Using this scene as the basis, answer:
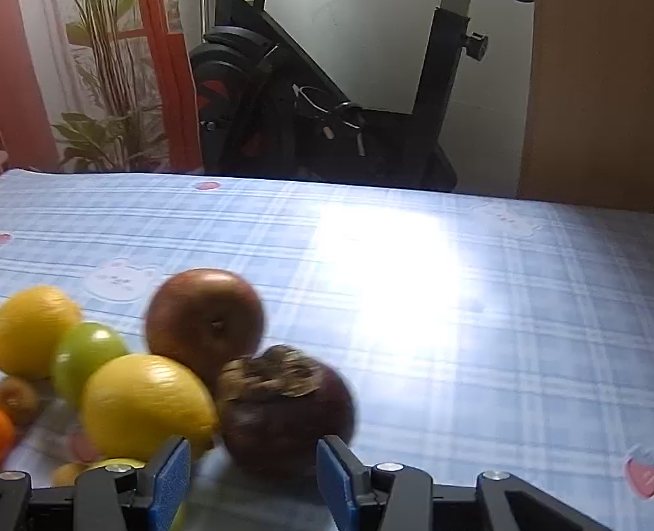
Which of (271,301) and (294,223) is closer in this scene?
(271,301)

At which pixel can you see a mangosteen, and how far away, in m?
(286, 412), 0.183 m

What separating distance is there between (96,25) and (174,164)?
42.0 centimetres

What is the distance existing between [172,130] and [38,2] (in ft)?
1.550

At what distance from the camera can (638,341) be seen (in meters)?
0.284

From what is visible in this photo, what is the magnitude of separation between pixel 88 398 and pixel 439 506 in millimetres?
169

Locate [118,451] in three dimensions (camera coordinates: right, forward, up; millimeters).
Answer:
(-88, 184, -79)

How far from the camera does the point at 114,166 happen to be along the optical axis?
1.038 m

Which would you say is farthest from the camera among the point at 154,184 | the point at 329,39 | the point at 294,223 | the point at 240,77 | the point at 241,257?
the point at 329,39

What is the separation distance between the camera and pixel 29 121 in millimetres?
842

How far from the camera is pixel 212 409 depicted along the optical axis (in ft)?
0.671

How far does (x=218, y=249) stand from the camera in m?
0.379

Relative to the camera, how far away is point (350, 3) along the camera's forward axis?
3.897ft

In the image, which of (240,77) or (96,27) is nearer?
(96,27)

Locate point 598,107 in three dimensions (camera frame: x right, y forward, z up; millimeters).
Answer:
(297, 452, 178)

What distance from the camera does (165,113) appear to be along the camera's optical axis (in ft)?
3.608

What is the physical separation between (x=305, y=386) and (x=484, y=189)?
3.837 ft

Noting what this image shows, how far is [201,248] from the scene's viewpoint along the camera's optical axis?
1.245 feet
